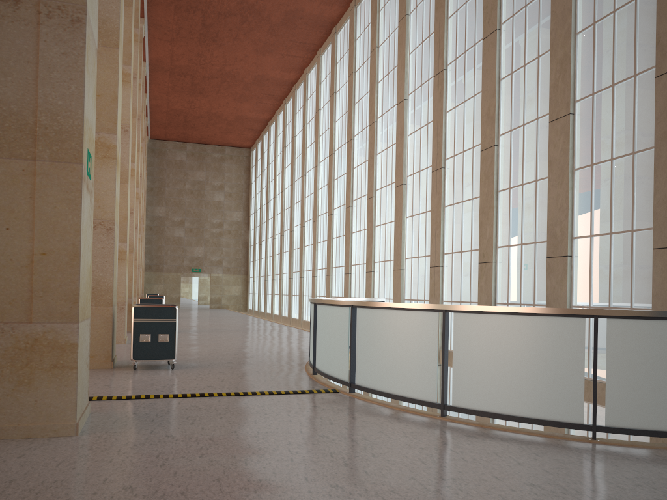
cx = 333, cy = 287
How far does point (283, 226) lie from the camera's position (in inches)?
1799

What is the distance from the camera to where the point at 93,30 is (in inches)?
327

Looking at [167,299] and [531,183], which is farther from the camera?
[167,299]

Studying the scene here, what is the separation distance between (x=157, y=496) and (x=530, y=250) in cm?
1291

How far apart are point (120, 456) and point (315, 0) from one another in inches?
1157

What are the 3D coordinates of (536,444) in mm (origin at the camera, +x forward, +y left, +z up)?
(7450, -2623, -2033)

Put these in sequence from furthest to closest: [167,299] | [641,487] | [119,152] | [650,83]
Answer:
1. [167,299]
2. [119,152]
3. [650,83]
4. [641,487]

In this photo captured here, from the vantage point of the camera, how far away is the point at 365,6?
28.9m

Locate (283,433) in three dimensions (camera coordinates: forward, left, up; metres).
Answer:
(7.80, 0.67, -1.97)

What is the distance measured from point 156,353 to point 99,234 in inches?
124

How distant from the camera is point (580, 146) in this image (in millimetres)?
13987

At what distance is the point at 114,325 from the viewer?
14.6 metres

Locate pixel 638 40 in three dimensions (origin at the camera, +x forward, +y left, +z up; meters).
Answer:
(12.39, -6.55, 5.33)

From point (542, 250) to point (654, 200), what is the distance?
380 centimetres

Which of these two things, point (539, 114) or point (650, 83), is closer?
point (650, 83)

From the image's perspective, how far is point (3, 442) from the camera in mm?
7053

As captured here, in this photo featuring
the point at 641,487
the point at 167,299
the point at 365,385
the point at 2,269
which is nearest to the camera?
the point at 641,487

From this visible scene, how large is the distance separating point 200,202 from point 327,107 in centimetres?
2919

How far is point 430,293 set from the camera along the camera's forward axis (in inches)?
831

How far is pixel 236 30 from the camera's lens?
3407 centimetres

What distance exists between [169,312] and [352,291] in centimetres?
1685

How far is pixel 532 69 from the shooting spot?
15864 millimetres

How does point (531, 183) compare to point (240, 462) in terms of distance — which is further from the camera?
point (531, 183)
